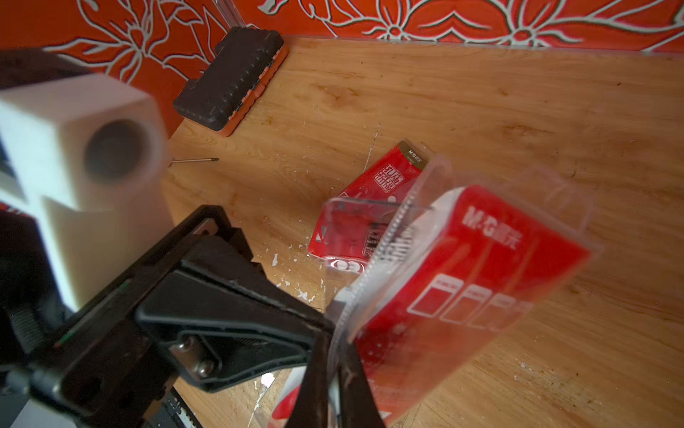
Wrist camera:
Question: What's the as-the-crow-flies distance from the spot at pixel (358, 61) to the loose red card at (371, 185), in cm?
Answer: 29.1 centimeters

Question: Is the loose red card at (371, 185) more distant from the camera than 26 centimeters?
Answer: Yes

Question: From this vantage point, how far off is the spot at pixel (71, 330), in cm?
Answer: 9.0 centimeters

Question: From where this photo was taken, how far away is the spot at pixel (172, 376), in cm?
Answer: 11.7 centimeters

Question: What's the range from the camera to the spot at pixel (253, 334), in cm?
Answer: 9.5 centimeters

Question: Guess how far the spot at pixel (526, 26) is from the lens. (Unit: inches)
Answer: 15.6 inches

